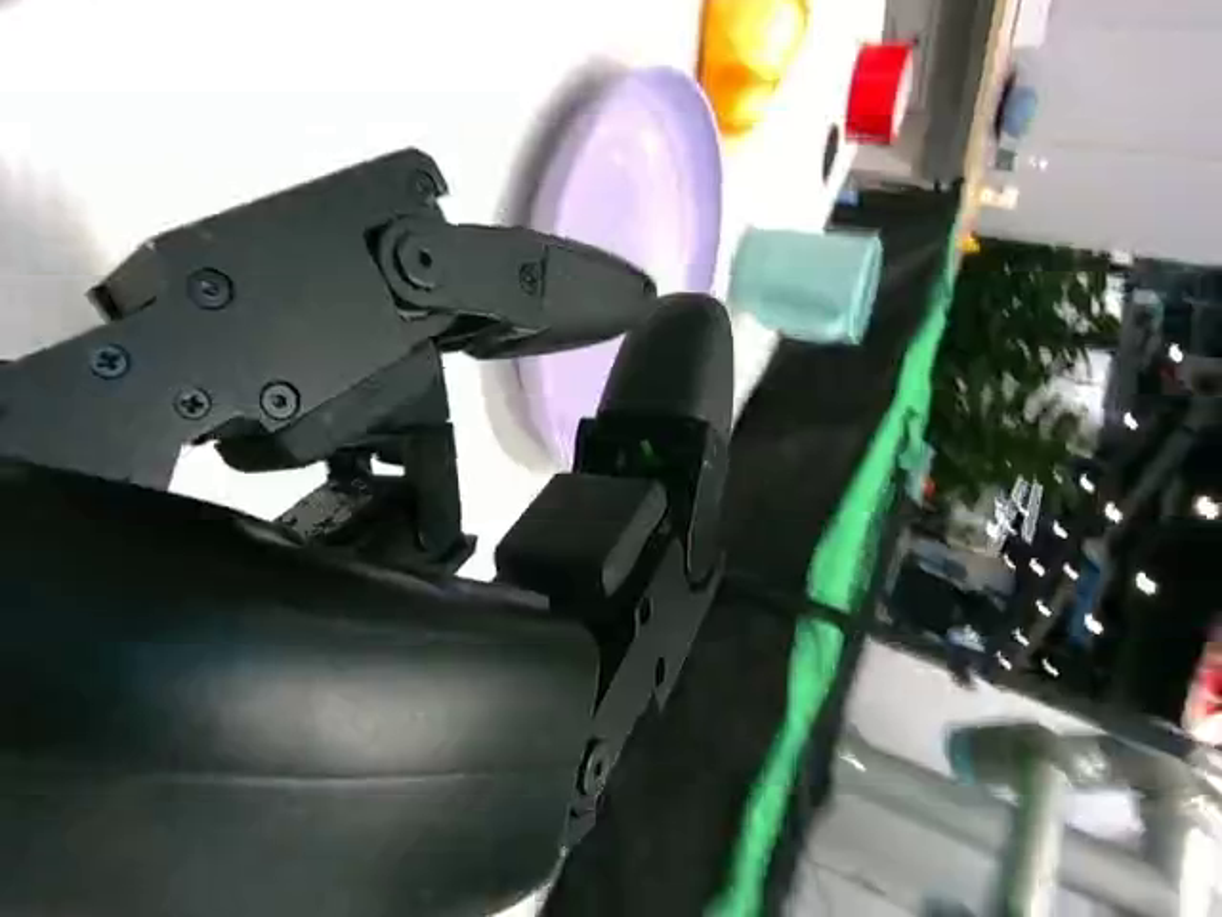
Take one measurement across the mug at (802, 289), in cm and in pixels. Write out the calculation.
Real size ~ 7.9 cm
Endpoints: (800, 340), (806, 233)
Size in pixels = sqrt((806 - 800)**2 + (340 - 233)**2) = 107 px
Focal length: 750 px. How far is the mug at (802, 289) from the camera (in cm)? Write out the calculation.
Distance = focal length * real size / size in pixels = 750 * 7.9 / 107 = 55.4 cm
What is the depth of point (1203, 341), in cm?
427.7
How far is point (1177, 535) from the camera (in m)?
4.598
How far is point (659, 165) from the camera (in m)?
0.389
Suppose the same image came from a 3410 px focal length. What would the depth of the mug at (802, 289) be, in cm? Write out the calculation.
Distance = focal length * real size / size in pixels = 3410 * 7.9 / 107 = 251.8 cm
